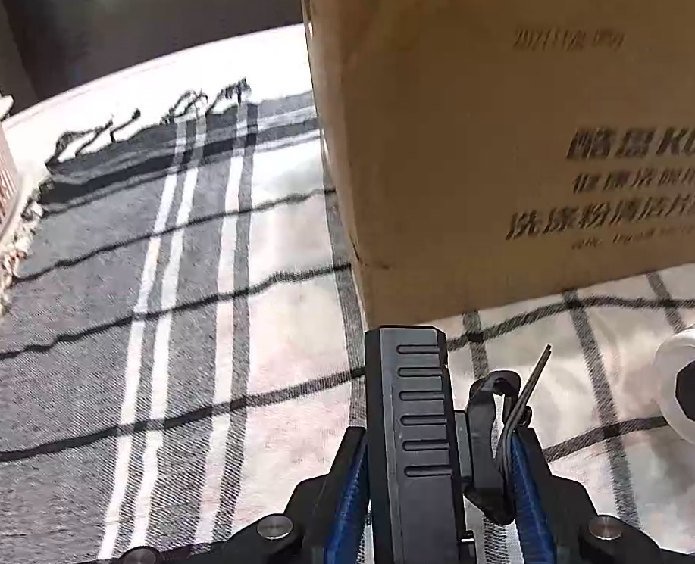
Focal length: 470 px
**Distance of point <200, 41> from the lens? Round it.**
48 centimeters

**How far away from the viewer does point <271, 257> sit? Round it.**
23 centimeters

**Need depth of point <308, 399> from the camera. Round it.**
18 centimeters

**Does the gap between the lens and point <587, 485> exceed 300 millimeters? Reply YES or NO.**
NO

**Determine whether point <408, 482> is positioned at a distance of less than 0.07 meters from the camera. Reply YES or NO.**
NO

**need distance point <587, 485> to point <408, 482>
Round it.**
9 centimeters

